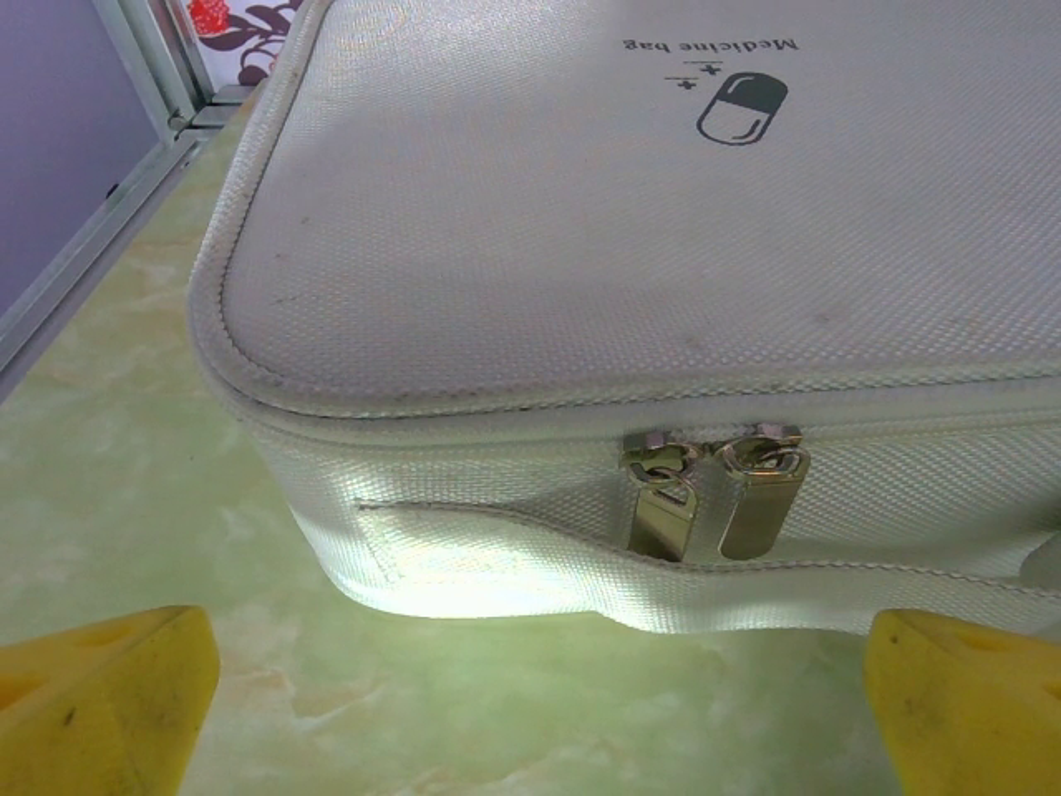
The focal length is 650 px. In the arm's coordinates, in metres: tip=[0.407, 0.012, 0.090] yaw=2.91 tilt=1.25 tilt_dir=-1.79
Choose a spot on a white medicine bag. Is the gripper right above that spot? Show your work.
White medicine bag: pixel (663, 249)
Spot straight below the gripper: (546, 747)
Gap right in the picture ≈ 0.022 m
Gap up in the picture ≈ 0.059 m
Picture right, in the arm's axes = (cos(yaw), sin(yaw)) = (cos(2.91), sin(2.91)) = (-0.973, 0.230)
Picture up, in the arm's axes = (-sin(yaw), cos(yaw)) = (-0.230, -0.973)
Move = gap right × picture right + gap up × picture up = 0.022 × (-0.973, 0.230) + 0.059 × (-0.230, -0.973) = (-0.035, -0.052) m
Target = tip + move = (0.407, 0.012) + (-0.035, -0.052) = (0.372, -0.040) m
Distance to move = √((-0.035)² + (-0.052)²) = 0.063 m
Lined up (within 0.02 m)? 0.063 ≥ 0.02, so no
